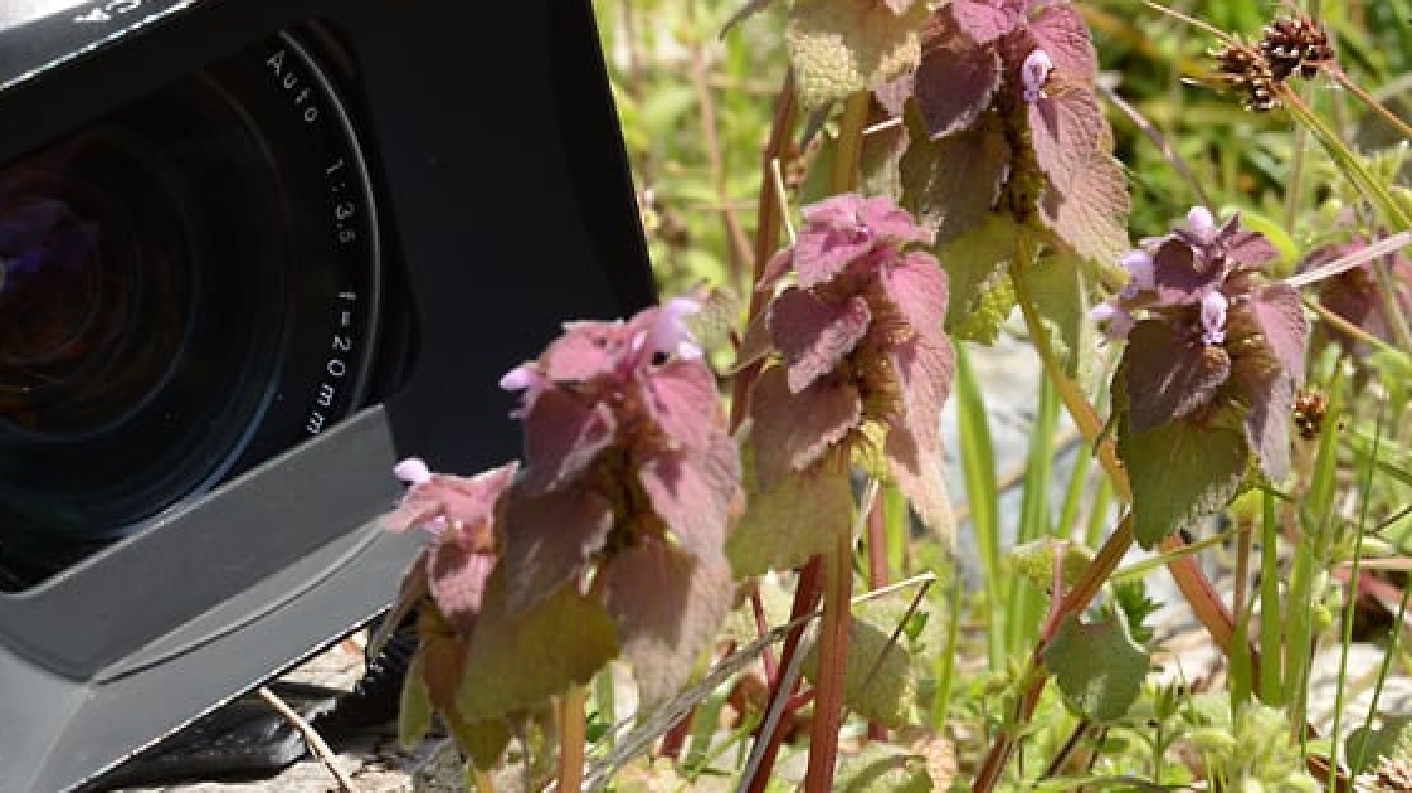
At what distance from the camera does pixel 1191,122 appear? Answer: 73.9 centimeters.
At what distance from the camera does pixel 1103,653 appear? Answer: 46.8 centimeters.
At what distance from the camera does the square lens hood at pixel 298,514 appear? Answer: 52.0 centimeters.
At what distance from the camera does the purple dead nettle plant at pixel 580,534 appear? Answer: 41.8 centimeters.
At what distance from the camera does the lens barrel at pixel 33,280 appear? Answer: 50.4 centimeters.
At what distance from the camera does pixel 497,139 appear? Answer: 53.5 centimeters.
